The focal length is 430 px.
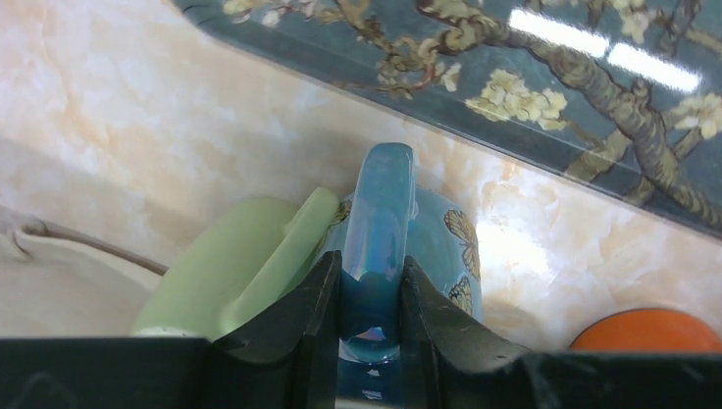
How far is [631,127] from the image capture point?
0.191 meters

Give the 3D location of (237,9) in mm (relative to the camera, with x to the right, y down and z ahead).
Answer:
(-60, -95, 208)

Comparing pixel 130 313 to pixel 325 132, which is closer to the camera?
pixel 325 132

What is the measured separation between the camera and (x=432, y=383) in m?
0.070

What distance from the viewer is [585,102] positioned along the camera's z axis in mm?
191

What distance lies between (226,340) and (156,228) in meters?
0.234

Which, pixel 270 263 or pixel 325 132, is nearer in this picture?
pixel 270 263

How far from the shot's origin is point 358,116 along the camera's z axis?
22.2 centimetres

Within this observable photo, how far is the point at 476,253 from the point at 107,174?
23.3cm

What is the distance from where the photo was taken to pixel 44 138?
27.0 cm

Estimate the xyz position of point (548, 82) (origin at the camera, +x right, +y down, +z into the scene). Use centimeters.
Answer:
(8.5, -5.5, 19.1)

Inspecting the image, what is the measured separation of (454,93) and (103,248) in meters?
0.260

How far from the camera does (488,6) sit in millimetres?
183

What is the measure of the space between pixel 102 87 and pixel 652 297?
13.14 inches

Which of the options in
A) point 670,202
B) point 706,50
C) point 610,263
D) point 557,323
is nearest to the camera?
point 706,50

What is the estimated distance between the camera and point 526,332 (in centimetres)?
25.6

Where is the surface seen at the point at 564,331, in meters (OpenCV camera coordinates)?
(0.123, 0.076, 0.250)

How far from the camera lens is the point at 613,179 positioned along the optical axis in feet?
0.639

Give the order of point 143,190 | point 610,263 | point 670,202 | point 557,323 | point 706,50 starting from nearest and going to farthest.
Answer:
1. point 706,50
2. point 670,202
3. point 610,263
4. point 557,323
5. point 143,190

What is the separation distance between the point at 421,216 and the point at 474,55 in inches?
3.10

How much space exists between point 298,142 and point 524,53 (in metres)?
0.122

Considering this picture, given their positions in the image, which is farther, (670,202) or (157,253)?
(157,253)

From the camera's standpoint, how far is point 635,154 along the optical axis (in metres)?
0.197
